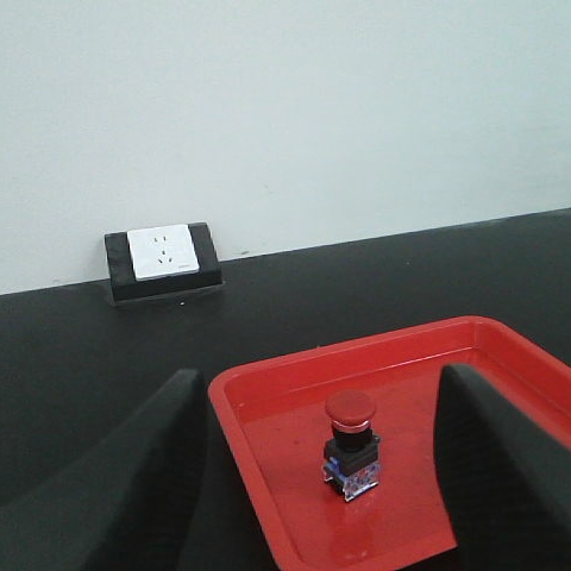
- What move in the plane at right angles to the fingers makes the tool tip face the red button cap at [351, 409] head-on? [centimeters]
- It needs 2.4 cm to the right and 19.4 cm down.
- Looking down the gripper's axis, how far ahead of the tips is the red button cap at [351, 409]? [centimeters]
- Estimated 26.3 cm.
